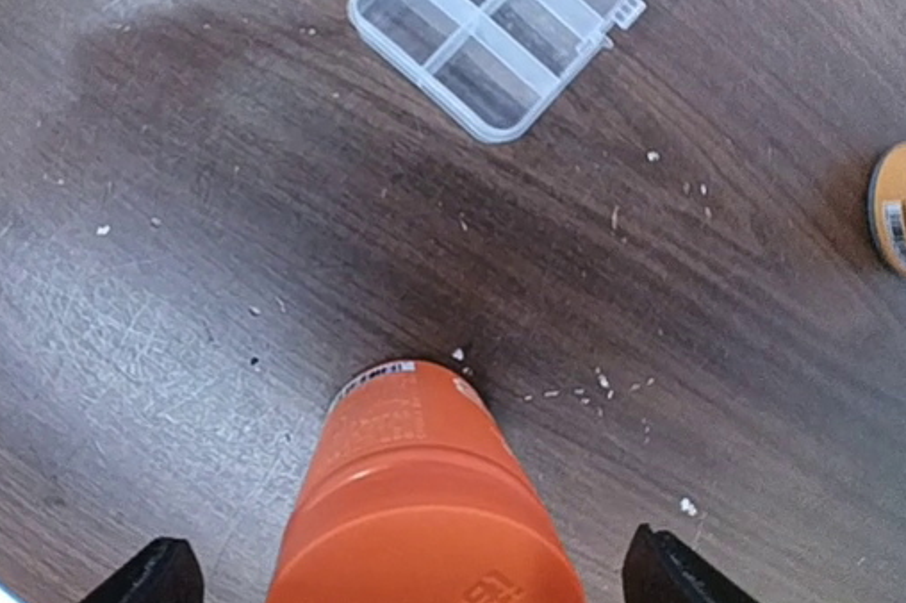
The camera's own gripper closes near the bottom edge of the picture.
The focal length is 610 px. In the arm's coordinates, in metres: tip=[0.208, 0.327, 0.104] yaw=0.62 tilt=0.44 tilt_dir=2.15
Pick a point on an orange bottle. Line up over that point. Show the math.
Orange bottle: pixel (423, 571)
Where the gripper would land: (412, 574)
Offset right in the image ≈ 0.001 m
Offset up in the image ≈ 0.009 m
Image right, in the arm's axes = (cos(yaw), sin(yaw)) = (cos(0.62), sin(0.62)) = (0.814, 0.581)
Image up, in the arm's axes = (-sin(yaw), cos(yaw)) = (-0.581, 0.814)
Move = offset right × image right + offset up × image up = 0.001 × (0.814, 0.581) + 0.009 × (-0.581, 0.814) = (-0.004, 0.008) m
Target = tip + move = (0.208, 0.327) + (-0.004, 0.008) = (0.204, 0.335) m
Length of the move = √((-0.004)² + 0.008²) = 0.009 m
Lined up already (within 0.02 m)? 0.009 < 0.02, so yes
